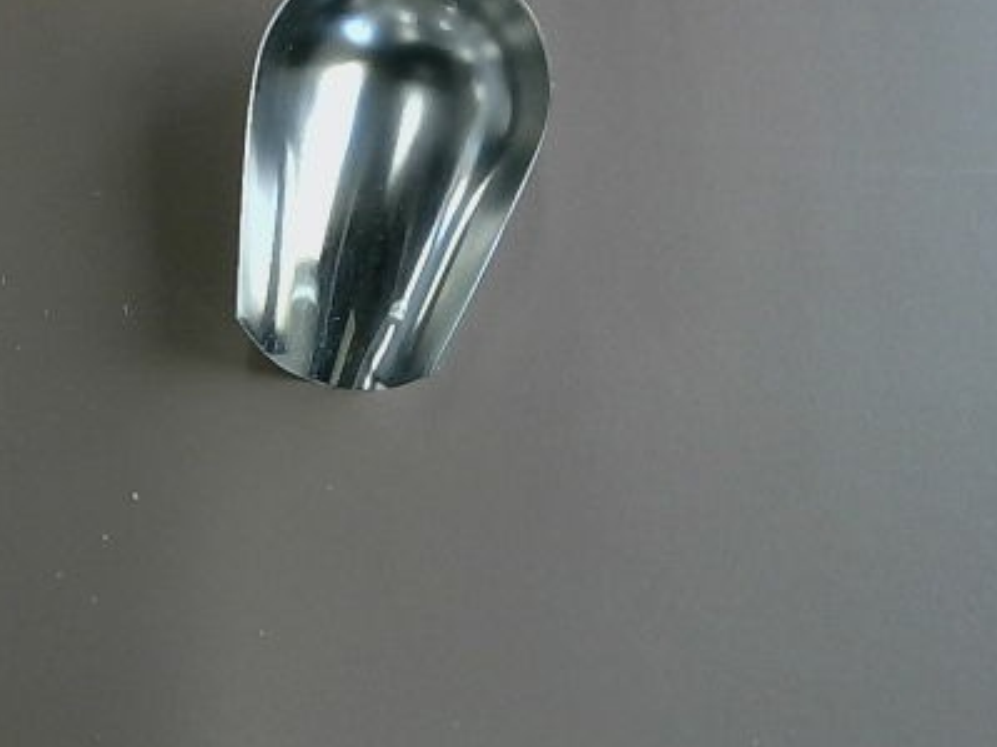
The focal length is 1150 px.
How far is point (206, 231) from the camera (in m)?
0.40
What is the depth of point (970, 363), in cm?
39.6
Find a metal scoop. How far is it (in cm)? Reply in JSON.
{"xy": [398, 86], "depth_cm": 39.0}
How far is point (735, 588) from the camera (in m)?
0.38
